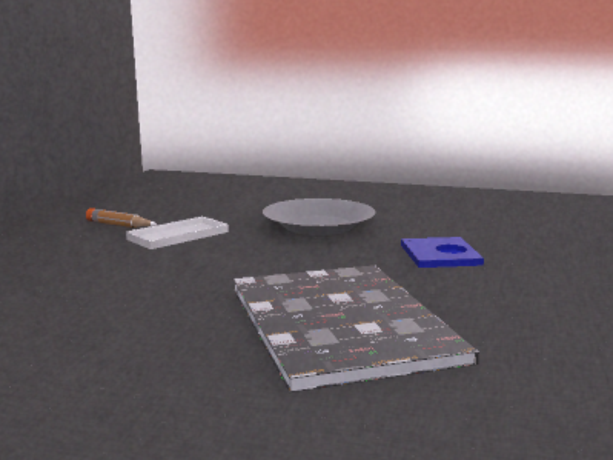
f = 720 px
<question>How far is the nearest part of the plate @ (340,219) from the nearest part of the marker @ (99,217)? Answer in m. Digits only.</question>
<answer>0.131</answer>
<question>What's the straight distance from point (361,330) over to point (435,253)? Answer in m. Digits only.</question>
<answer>0.237</answer>
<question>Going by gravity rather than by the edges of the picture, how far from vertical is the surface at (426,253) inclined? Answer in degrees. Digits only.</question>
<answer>89</answer>
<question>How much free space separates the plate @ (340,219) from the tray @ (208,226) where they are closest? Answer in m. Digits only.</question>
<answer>0.046</answer>
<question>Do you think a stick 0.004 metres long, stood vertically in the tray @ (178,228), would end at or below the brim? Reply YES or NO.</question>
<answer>YES</answer>
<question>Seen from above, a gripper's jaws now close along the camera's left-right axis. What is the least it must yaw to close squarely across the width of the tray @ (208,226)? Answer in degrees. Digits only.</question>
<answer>48</answer>
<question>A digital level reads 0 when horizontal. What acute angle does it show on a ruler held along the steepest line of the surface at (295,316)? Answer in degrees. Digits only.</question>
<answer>0</answer>
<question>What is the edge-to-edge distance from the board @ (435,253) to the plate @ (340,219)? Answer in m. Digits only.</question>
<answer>0.059</answer>
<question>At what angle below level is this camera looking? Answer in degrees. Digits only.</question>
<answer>15</answer>
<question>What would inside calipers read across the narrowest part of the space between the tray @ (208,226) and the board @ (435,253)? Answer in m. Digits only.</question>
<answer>0.218</answer>
